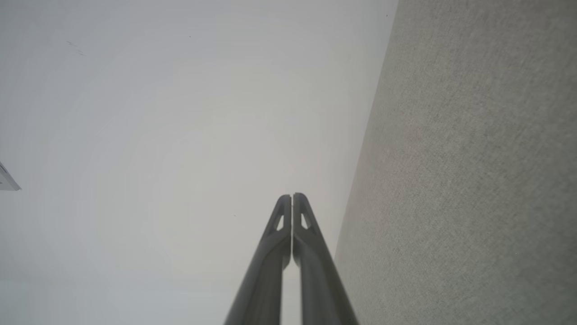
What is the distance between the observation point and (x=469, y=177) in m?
0.160

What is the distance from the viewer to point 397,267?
261 mm

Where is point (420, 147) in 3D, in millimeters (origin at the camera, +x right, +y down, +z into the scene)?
(133, -14, 220)

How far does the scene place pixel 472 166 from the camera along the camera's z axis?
0.157 metres

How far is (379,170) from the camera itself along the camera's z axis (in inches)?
12.81

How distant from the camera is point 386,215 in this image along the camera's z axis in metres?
0.291

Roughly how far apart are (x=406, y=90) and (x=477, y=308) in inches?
8.39

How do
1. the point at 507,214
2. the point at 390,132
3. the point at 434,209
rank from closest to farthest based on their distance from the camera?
1. the point at 507,214
2. the point at 434,209
3. the point at 390,132

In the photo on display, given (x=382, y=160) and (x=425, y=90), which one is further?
(x=382, y=160)

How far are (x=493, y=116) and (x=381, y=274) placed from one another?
9.81 inches

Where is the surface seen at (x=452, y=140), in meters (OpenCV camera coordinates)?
(0.133, -0.017, 0.177)

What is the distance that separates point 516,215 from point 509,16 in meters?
0.122

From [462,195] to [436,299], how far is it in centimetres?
10.2

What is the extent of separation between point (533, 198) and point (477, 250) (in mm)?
57

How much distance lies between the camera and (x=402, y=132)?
0.841 feet

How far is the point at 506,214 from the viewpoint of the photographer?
132 millimetres

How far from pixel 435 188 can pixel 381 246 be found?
0.144 m

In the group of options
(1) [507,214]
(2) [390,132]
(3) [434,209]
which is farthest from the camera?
(2) [390,132]

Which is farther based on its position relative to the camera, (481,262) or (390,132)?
(390,132)

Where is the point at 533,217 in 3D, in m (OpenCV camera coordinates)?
(0.136, 0.031, 0.116)

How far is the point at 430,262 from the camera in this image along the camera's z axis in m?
0.202

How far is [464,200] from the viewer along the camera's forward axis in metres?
0.164

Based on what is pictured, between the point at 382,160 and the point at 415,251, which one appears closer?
the point at 415,251
